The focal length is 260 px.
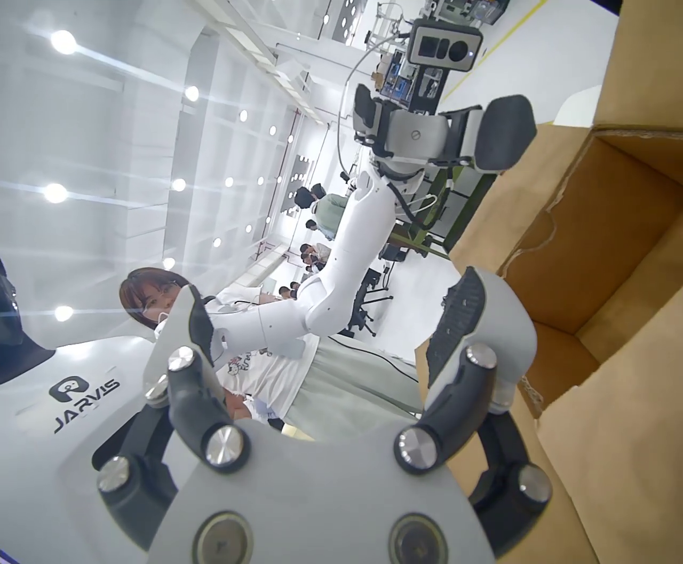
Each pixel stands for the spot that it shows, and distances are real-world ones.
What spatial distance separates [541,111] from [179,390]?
237.2cm

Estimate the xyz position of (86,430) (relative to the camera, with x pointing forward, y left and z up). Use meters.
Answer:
(0.232, 0.238, -0.157)

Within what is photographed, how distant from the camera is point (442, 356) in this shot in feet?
0.290

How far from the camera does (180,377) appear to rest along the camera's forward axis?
74 millimetres

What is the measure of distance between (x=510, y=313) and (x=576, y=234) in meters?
0.294

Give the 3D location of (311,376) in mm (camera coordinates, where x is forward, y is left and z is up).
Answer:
(785, 56, -325)

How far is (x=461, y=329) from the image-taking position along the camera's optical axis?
0.280 ft

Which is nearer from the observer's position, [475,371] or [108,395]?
[475,371]

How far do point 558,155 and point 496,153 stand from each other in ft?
0.432

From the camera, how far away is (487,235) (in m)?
0.342

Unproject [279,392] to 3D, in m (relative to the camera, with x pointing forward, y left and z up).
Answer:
(0.764, 0.150, -0.367)

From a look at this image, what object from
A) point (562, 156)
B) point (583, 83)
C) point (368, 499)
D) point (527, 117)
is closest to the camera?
point (368, 499)

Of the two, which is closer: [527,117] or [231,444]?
[231,444]

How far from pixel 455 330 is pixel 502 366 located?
0.058ft

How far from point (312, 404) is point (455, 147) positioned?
75.2 cm

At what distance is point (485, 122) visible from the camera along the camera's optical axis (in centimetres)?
20.6

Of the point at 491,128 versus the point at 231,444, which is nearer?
the point at 231,444

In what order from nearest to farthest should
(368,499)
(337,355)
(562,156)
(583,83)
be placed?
(368,499), (562,156), (337,355), (583,83)

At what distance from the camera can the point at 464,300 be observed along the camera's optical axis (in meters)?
0.091

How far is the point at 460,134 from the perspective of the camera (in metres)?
0.223

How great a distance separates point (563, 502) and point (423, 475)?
0.206 metres

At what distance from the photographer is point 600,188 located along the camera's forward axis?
246mm

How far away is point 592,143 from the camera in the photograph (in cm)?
23.2
